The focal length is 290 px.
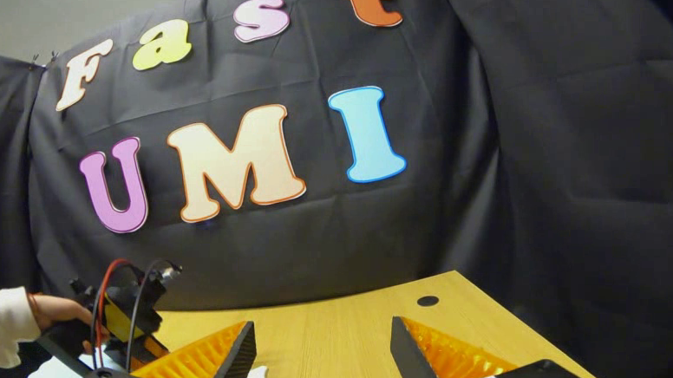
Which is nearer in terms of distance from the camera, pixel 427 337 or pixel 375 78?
pixel 427 337

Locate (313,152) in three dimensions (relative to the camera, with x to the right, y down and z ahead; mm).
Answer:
(-64, -119, 780)

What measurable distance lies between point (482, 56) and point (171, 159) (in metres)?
1.161

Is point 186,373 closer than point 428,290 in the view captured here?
Yes

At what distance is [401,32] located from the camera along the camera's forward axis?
0.840 m

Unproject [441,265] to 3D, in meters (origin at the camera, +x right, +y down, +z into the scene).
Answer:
(0.347, 0.281, 0.836)

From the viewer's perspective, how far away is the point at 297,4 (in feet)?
2.653

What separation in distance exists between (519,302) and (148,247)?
132.8 centimetres

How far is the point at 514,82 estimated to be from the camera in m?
0.742

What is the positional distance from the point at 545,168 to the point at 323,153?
0.704 metres

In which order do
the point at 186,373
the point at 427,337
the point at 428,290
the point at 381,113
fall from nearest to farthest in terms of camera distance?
the point at 186,373 → the point at 427,337 → the point at 428,290 → the point at 381,113

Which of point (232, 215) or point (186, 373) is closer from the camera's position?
point (186, 373)

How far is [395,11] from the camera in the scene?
2.807ft

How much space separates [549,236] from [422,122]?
0.594 meters

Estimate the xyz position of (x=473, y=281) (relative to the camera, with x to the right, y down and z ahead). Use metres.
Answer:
(0.484, 0.357, 0.839)

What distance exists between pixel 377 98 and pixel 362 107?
0.197ft

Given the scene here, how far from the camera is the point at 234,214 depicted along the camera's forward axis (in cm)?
74.4

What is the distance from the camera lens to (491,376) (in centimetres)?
6.3

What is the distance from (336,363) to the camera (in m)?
0.454

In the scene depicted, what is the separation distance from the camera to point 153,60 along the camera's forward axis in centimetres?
74.7

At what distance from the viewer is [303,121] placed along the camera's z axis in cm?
78.6

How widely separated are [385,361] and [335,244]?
409mm

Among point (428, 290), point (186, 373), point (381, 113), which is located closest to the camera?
point (186, 373)
